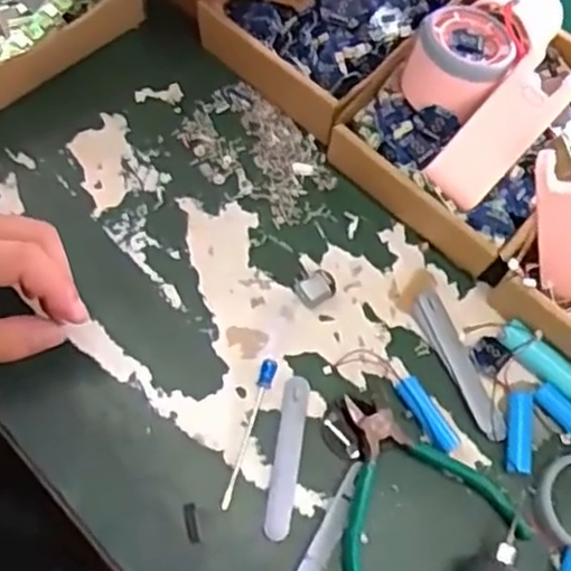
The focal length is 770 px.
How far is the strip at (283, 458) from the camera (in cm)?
46.5
